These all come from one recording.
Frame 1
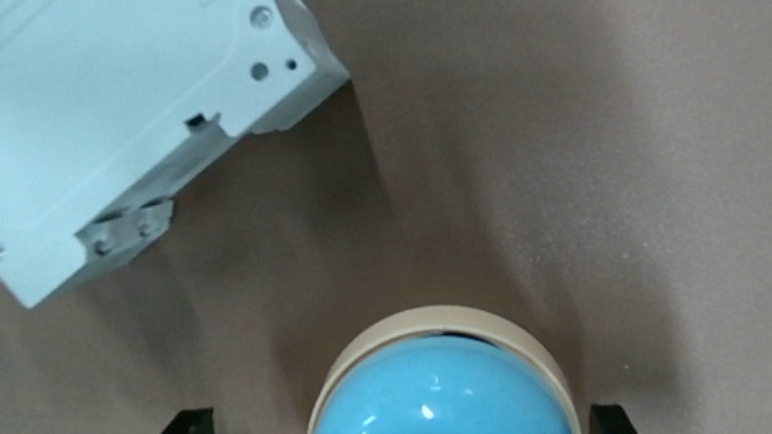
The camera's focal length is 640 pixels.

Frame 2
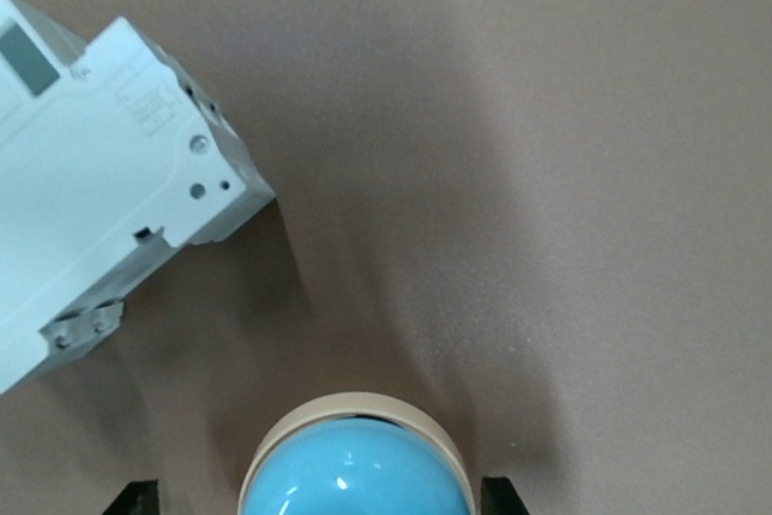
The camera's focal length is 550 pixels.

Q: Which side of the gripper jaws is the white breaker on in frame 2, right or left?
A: Left
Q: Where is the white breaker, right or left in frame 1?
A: Left
